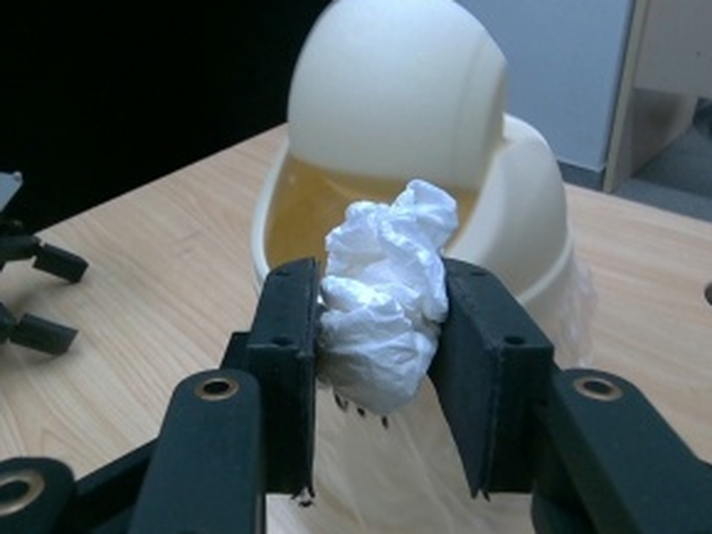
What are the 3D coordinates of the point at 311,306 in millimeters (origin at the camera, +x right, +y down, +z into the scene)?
(-7, 6, 87)

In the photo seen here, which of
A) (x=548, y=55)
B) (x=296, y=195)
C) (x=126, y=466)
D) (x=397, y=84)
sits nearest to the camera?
(x=126, y=466)

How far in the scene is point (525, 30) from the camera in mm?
1419

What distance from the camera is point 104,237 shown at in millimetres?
528

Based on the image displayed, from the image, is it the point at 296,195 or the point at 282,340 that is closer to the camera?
the point at 282,340

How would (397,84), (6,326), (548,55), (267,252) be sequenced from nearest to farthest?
(397,84) < (267,252) < (6,326) < (548,55)

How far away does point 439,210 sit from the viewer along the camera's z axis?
104mm

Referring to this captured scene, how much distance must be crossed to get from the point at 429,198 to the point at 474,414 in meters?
0.044

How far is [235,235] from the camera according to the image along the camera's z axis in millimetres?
502

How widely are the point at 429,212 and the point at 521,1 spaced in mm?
1507

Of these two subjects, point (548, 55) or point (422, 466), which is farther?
point (548, 55)

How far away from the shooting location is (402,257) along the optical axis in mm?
97

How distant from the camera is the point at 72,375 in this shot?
37.4 centimetres

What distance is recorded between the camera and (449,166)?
0.574 feet

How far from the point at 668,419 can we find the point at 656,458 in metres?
0.287

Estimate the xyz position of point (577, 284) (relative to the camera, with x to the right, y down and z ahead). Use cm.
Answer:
(9.3, 0.7, 22.8)

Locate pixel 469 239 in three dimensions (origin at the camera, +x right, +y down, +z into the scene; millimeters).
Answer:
(36, -9, 173)

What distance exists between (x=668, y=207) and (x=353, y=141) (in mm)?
1497

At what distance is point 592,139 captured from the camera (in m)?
1.463

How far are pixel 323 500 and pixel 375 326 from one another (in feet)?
0.730

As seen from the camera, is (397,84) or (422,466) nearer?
(397,84)

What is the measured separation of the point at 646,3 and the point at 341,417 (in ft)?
4.531

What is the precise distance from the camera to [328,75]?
187 millimetres
